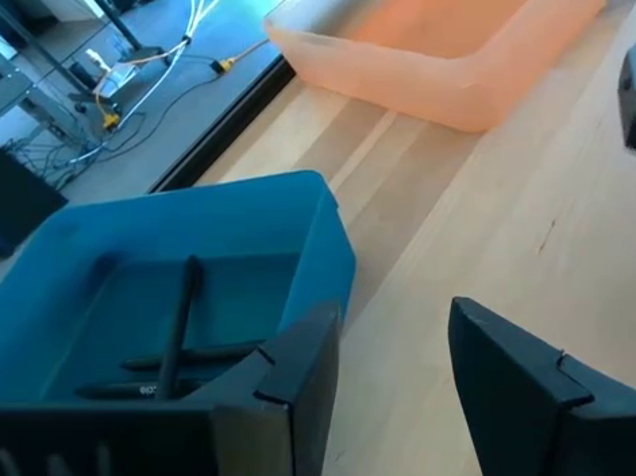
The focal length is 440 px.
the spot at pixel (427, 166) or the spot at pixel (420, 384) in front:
The spot at pixel (420, 384)
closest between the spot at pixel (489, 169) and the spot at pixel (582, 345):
The spot at pixel (582, 345)
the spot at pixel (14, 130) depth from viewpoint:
314 cm
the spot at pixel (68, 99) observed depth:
342 cm
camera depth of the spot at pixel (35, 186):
270 cm
